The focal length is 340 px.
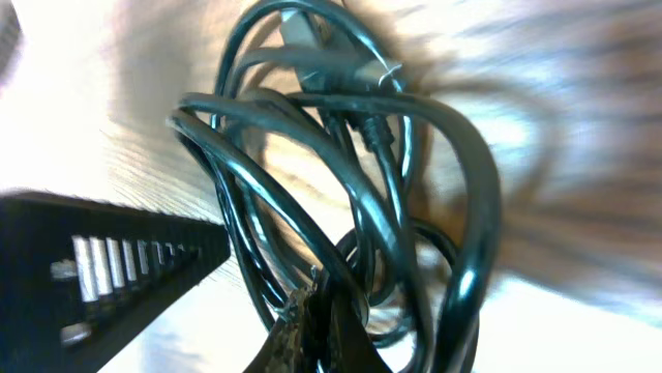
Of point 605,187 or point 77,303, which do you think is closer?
point 605,187

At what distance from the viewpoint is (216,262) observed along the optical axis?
0.158 m

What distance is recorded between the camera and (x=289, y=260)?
15.0 cm

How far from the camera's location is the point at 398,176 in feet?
0.336

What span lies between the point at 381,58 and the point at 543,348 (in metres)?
0.094

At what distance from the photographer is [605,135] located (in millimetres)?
72

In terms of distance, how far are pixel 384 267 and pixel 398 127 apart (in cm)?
4.7

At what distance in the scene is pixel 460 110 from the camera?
89 mm

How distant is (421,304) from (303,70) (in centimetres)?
8.2

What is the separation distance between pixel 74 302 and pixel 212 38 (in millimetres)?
113

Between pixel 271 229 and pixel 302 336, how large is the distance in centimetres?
9.1

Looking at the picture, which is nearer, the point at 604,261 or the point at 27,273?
the point at 604,261

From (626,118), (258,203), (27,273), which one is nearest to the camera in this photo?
(626,118)

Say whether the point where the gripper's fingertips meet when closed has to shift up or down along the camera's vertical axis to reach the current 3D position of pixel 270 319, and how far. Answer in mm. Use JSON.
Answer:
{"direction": "down", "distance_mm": 27}

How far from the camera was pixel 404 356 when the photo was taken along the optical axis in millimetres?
122

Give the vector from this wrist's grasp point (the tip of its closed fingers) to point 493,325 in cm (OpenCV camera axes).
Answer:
(5.0, 0.7, 0.5)

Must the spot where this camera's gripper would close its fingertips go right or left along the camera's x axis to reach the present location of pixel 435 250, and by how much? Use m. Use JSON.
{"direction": "right", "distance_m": 0.034}

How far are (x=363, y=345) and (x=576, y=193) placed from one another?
6.1cm

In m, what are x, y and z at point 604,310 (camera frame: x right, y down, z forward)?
(0.067, 0.030, 0.081)

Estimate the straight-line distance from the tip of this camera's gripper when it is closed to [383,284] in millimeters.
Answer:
27

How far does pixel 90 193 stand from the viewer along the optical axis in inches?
12.11

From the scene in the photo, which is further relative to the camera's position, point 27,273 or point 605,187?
point 27,273

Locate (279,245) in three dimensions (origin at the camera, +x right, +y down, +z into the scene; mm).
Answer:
(-22, 27, 153)

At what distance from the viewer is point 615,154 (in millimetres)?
72

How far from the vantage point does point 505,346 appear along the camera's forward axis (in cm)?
9.9

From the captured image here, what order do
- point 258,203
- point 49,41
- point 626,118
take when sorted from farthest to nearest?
1. point 49,41
2. point 258,203
3. point 626,118

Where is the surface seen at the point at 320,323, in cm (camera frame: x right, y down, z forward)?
(-0.2, 3.1, 7.5)
